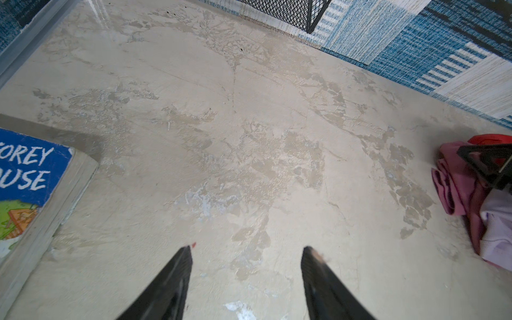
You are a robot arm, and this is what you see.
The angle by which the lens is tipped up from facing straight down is 28 degrees.
